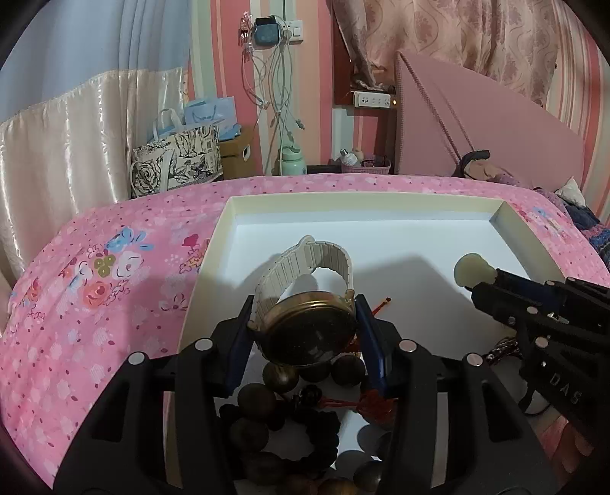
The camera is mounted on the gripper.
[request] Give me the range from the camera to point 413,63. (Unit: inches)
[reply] Roughly 24.1 inches.
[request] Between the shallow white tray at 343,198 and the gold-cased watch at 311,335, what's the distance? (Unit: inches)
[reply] 6.1 inches
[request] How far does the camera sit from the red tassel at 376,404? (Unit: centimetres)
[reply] I'd estimate 9.2 centimetres.
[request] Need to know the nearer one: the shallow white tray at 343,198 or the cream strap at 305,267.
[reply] The cream strap, I think.
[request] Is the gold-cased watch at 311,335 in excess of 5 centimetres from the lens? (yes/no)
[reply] Yes.
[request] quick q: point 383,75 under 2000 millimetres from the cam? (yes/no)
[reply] Yes.
